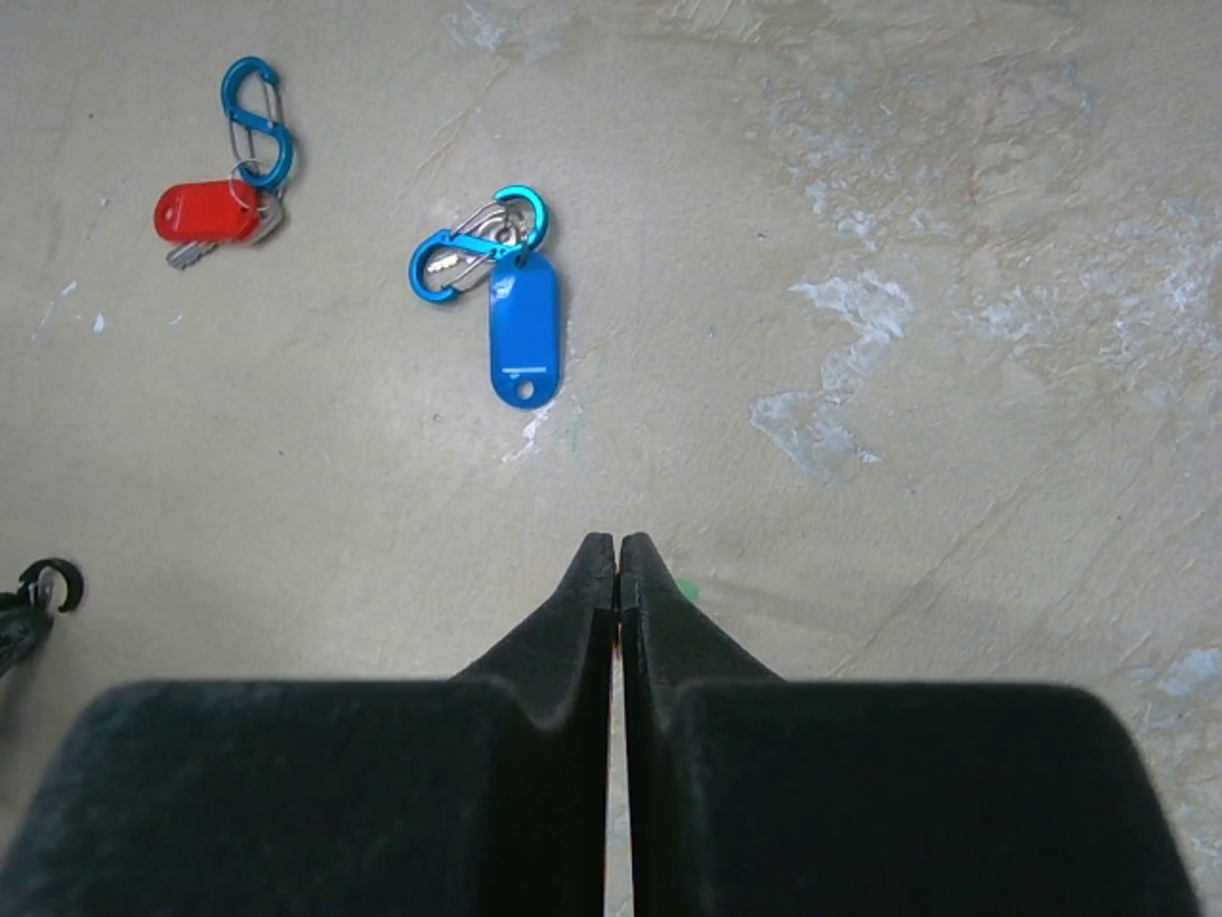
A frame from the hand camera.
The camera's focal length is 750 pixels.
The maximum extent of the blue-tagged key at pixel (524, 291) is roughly 48 mm.
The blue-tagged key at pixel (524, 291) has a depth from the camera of 232 mm.
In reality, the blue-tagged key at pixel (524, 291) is 23 mm wide.
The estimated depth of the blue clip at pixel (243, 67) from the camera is 271 mm.
